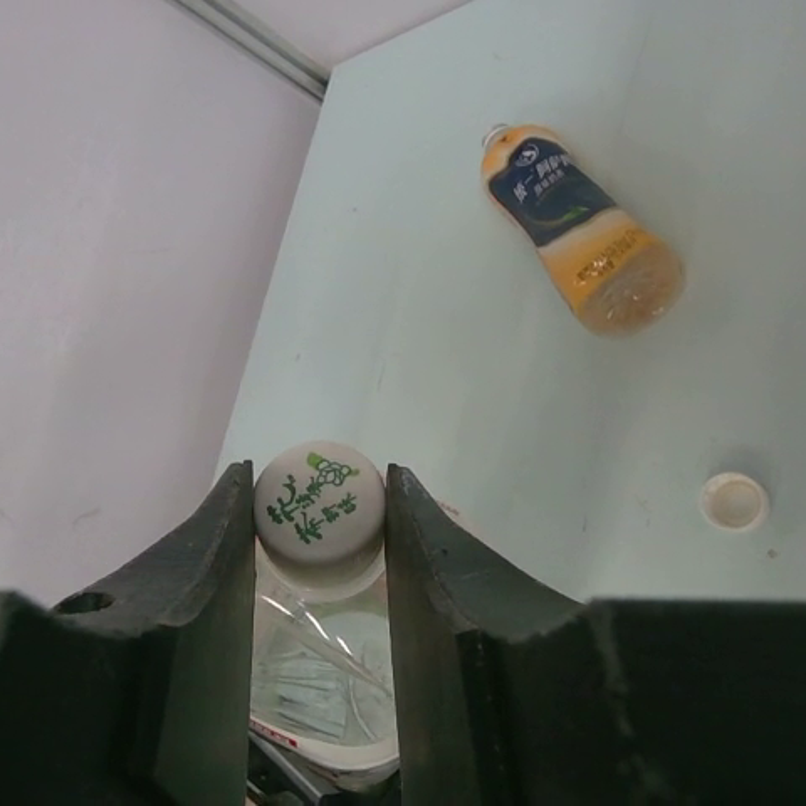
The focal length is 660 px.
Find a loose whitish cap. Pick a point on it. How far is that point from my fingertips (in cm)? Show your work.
Where the fingertips would meet: pixel (324, 481), depth ≈ 14.9 cm
Loose whitish cap: pixel (734, 499), depth ≈ 35.7 cm
Forward = object depth - fingertip depth = 35.7 - 14.9 = 20.8 cm
Right of the fingertips ≈ 22.4 cm
Down from the fingertips ≈ 3.4 cm
Total distance = sqrt(forward^2 + right^2 + down^2) = sqrt(20.8^2 + 22.4^2 + 3.4^2) = 30.8 cm
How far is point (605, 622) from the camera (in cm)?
3.3
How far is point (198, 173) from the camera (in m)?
0.79
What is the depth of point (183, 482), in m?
0.84
